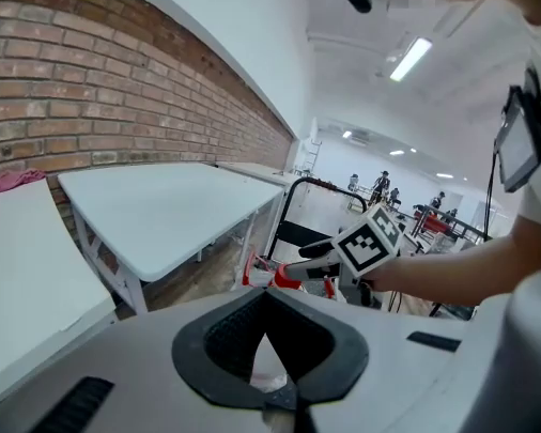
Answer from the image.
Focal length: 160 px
For the spot at <222, 154> versus the spot at <304, 238>, closer to the camera is the spot at <304, 238>.
Between the spot at <121, 251> and the spot at <129, 147>, the one that comes first in depth is the spot at <121, 251>.
The z-distance from the camera to the spot at <209, 186> is 0.561 meters.
The spot at <367, 281> is at a depth of 0.241 meters.
The range from the camera to the spot at <299, 277> is 0.276 meters.
